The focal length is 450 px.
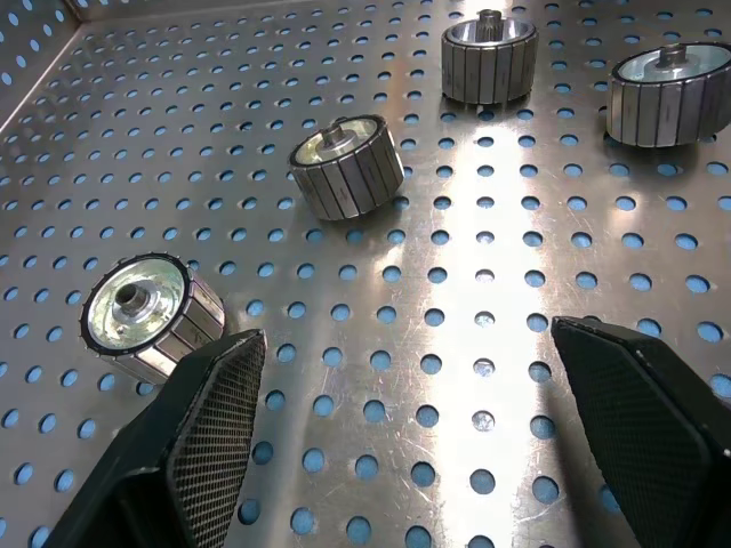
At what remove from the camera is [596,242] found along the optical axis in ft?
0.459

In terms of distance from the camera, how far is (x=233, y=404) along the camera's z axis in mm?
84

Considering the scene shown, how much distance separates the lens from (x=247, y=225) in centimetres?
17.4

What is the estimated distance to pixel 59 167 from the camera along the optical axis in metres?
0.224

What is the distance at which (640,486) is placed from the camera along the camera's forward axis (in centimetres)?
7.2

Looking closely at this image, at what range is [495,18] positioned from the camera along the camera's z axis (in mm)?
172

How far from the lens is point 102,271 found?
17.6 cm

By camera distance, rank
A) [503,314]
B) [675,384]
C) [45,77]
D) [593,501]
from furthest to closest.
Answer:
1. [45,77]
2. [503,314]
3. [593,501]
4. [675,384]

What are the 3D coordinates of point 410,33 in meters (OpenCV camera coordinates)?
(0.023, -0.129, 0.235)

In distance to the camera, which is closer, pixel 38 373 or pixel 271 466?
pixel 271 466

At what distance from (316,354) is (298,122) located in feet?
0.400

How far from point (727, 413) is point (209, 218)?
16.9cm

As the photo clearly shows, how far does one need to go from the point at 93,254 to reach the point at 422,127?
146mm

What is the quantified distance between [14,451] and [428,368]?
12.8 cm

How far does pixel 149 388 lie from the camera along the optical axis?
142 mm

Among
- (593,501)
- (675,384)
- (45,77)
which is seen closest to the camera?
(675,384)

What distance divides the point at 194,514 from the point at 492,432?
0.237ft

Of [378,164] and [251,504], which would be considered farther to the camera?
[378,164]

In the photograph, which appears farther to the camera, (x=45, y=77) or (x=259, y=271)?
(x=45, y=77)

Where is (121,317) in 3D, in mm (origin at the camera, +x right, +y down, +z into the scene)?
(-69, 11, 126)

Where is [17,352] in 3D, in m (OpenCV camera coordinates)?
(-0.124, 0.027, 0.158)

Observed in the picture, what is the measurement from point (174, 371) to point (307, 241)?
0.300 ft

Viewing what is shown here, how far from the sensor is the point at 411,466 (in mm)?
110
